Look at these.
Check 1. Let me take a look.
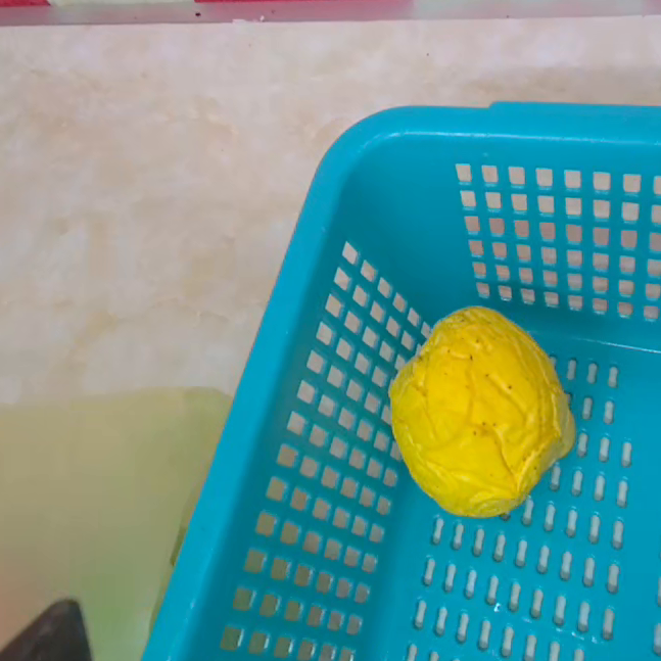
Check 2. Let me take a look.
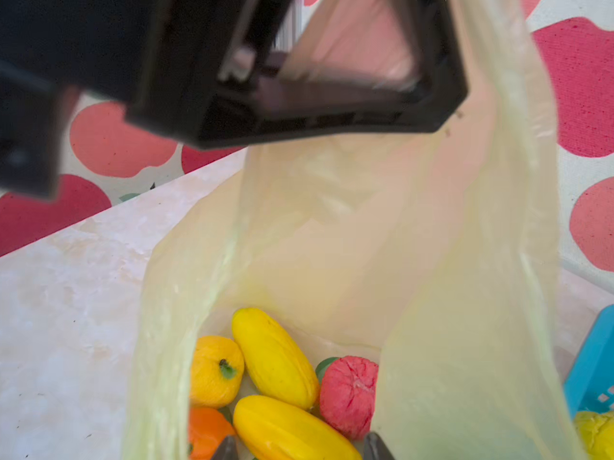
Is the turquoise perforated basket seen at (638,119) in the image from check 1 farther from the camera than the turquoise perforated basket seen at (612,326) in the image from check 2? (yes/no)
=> No
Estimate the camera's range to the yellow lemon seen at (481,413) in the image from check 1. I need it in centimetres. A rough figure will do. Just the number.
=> 24
